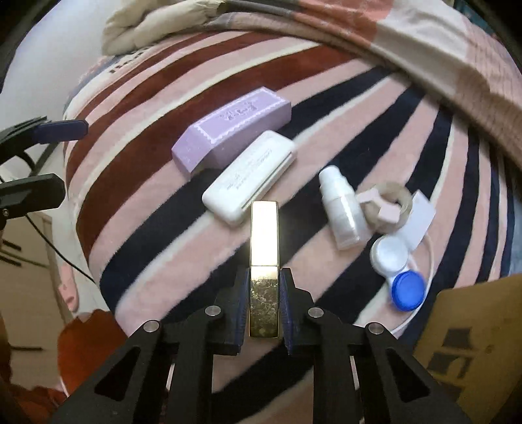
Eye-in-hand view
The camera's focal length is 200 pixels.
Prompt: Jaw opening for the flat white plastic case at [251, 176]? Use m.
Response: 0.034 metres

Prompt: What distance separates the shiny gold rectangular metal case at [264, 261] from the camera? Use m.
Response: 0.119 metres

Prompt: What's the distance between the shiny gold rectangular metal case at [264, 261] and the striped fleece blanket at [156, 254]? Use m.
Response: 0.083 metres

